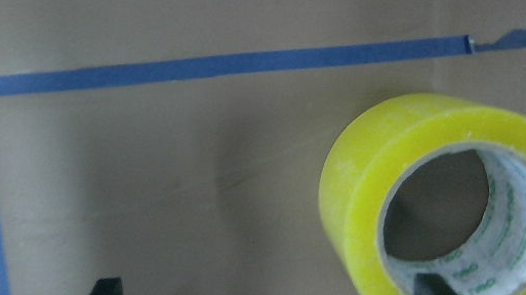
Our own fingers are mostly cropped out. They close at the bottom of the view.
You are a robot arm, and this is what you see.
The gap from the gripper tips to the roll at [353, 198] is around 65 mm.
